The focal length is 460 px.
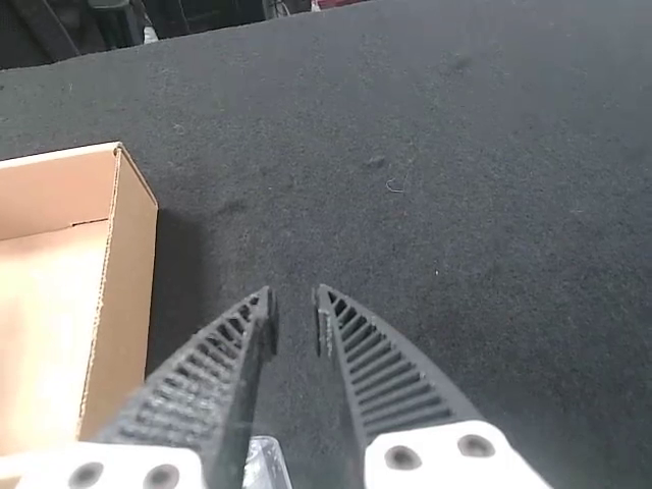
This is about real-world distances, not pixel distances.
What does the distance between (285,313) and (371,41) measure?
0.730ft

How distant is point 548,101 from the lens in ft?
0.943

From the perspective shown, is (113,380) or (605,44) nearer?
(113,380)

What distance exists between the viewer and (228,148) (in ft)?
0.963

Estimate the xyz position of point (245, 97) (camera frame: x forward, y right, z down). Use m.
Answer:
(0.320, -0.052, -0.099)

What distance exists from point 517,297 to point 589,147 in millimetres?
111

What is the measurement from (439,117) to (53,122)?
0.871 ft

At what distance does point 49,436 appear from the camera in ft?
0.663

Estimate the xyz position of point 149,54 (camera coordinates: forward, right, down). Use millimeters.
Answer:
(364, -133, -145)

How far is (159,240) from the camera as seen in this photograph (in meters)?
0.258

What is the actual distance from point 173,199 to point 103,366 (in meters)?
0.126

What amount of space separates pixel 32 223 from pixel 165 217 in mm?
71

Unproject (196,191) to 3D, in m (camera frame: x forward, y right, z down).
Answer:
(0.276, -0.074, -0.029)

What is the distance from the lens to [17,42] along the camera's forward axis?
0.621 metres

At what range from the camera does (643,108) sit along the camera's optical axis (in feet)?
0.905

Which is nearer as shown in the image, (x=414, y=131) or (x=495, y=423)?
(x=495, y=423)

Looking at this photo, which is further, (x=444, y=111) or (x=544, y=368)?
(x=444, y=111)

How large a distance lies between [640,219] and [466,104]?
11.8cm

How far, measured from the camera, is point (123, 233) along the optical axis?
212mm

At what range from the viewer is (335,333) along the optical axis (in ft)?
0.374

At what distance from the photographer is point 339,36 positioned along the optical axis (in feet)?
1.145
